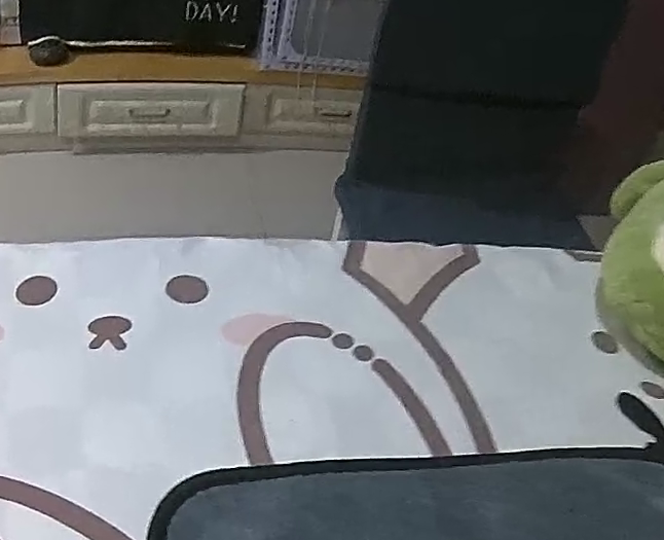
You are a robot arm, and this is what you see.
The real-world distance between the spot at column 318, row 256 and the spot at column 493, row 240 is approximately 71.2 cm.
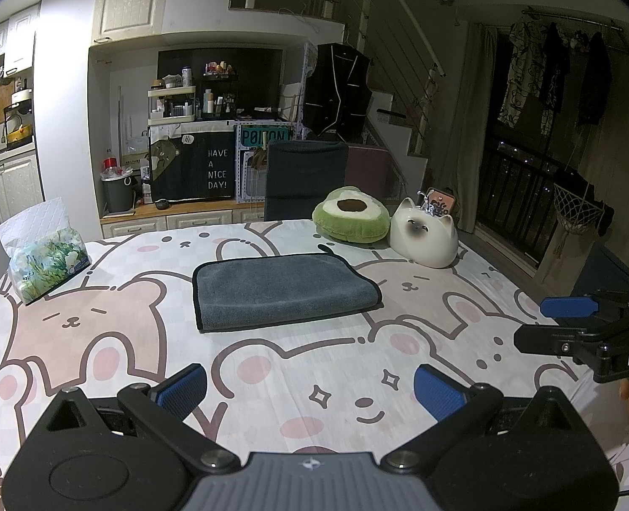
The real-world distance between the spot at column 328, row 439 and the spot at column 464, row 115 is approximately 334.0 cm.
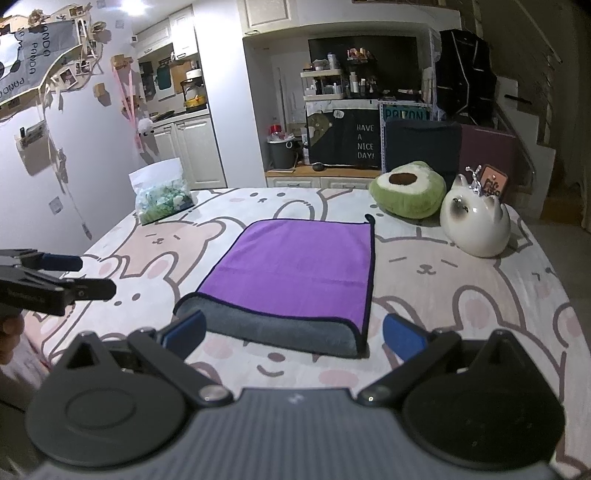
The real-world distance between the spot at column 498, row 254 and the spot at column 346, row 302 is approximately 34.0 cm.
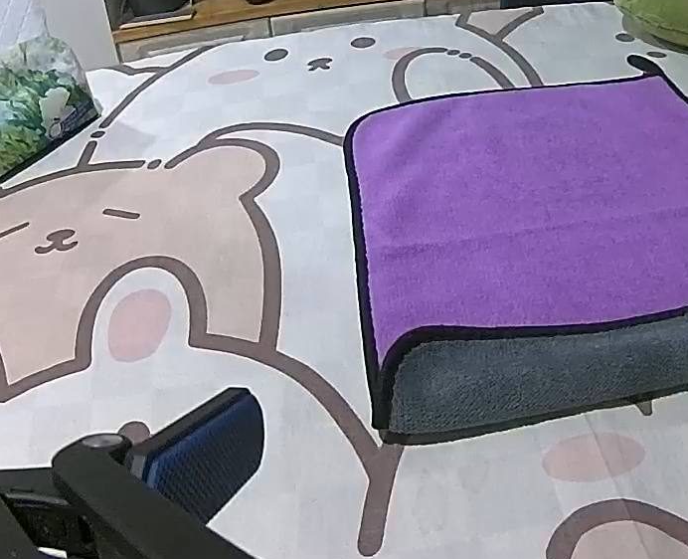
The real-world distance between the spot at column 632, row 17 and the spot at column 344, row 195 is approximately 34.6 cm.
